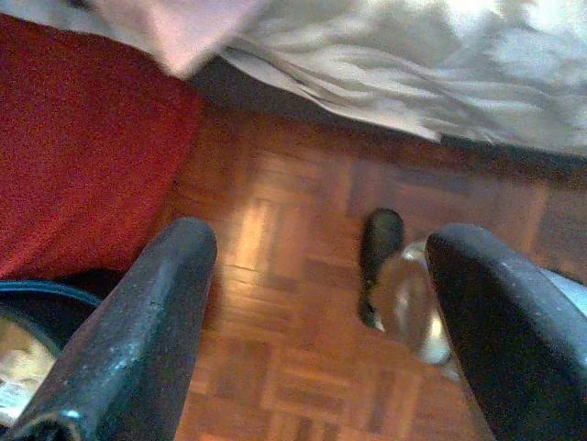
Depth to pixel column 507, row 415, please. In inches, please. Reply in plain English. 2.6 inches from the camera.
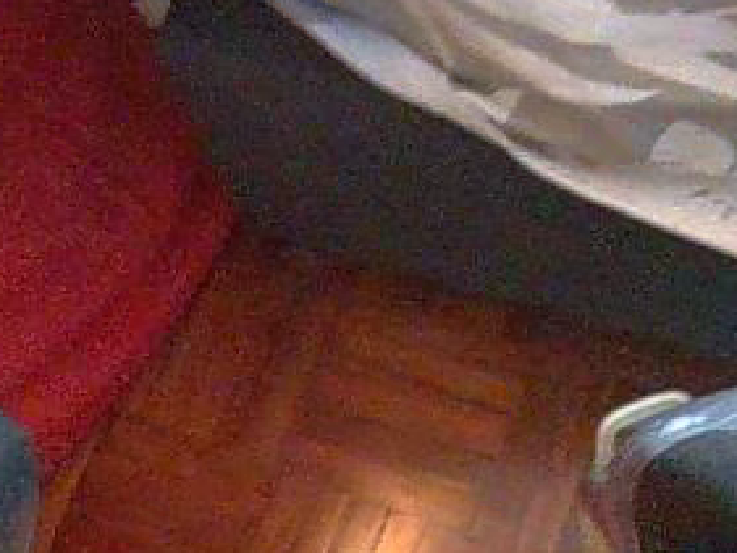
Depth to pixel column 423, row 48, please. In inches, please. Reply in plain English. 17.3 inches from the camera.
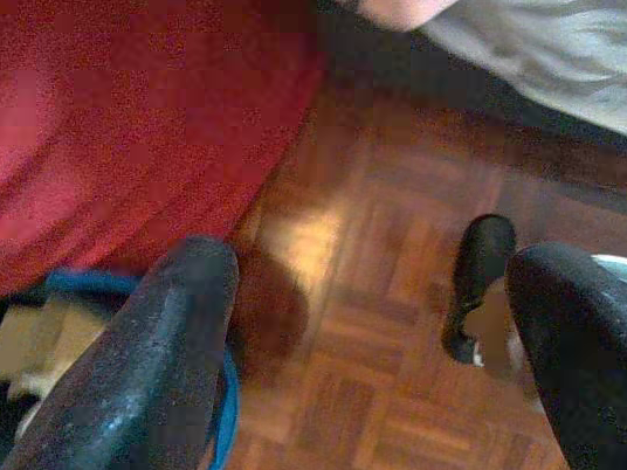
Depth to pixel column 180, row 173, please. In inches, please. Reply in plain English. 16.5 inches from the camera.
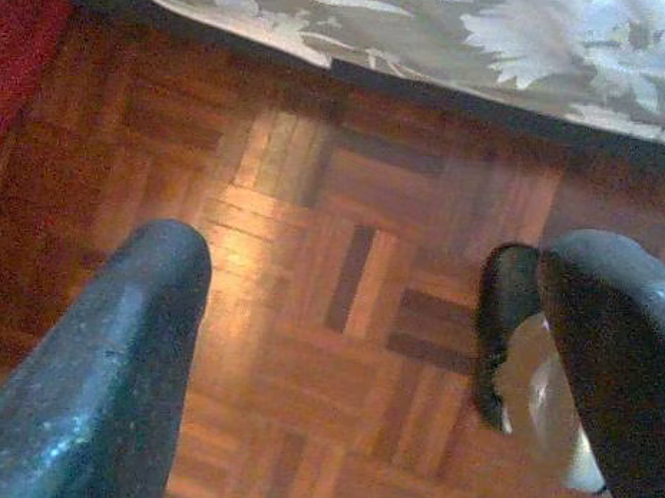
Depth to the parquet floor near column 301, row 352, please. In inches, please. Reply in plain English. 26.6 inches from the camera.
